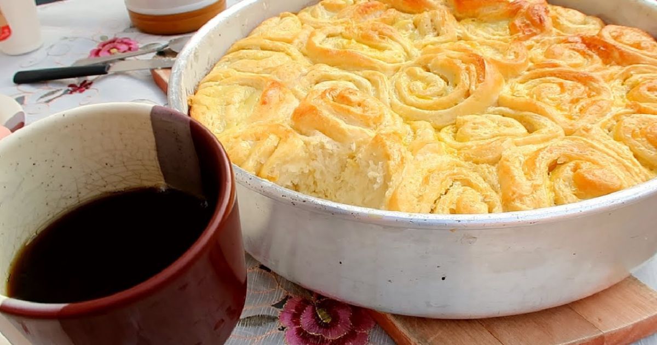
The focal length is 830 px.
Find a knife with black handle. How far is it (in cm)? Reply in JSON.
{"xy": [90, 70], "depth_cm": 92.1}
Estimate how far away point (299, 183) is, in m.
0.703
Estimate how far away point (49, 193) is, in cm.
53.2
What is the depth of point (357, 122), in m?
0.693
